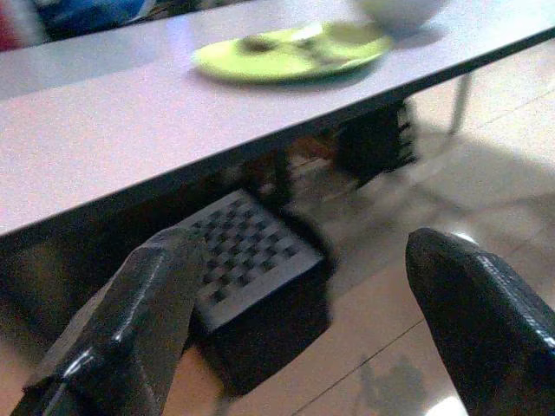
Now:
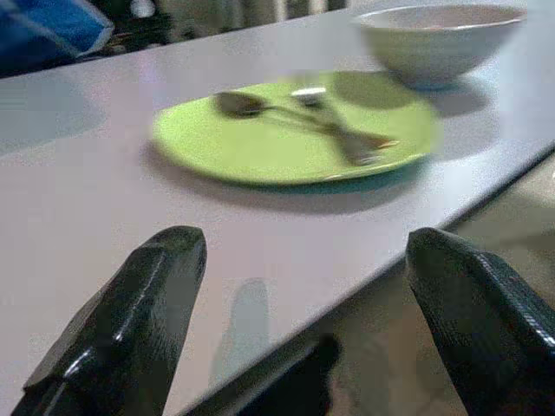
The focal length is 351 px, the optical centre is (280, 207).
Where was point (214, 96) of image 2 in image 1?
[240, 38]
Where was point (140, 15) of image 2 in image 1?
out of view
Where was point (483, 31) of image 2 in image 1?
out of view
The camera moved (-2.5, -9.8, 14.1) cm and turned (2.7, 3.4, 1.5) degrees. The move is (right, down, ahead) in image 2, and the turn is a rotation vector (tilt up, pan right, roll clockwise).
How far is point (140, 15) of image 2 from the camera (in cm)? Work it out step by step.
Match in image 1: out of view, so can't triangulate
Estimated depth ≈ 93.1 cm
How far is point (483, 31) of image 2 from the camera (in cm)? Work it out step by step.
Match in image 1: out of view, so can't triangulate
Estimated depth ≈ 30.0 cm
